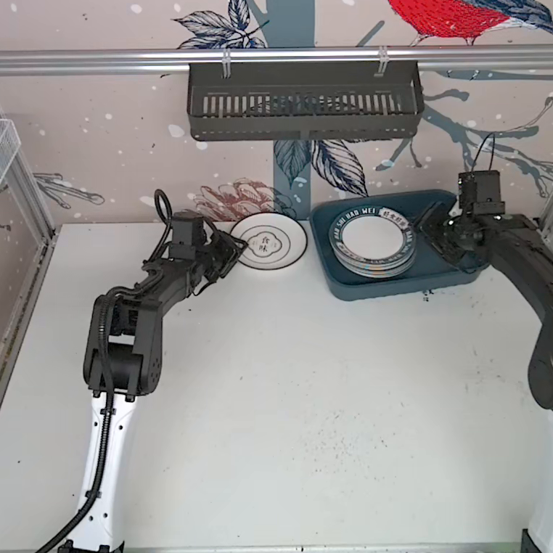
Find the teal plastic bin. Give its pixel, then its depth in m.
(344, 283), 1.076 m
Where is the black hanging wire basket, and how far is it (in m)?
(270, 101), 1.075 m
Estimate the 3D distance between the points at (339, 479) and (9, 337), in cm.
72.5
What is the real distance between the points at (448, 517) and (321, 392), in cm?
28.2
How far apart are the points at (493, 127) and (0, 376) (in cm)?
110.7
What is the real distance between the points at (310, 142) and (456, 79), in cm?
30.5
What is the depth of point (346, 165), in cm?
116.2
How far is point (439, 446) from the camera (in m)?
0.894
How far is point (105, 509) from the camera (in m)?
0.669
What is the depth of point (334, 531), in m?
0.820
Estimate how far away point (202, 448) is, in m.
0.894
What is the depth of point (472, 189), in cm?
82.7
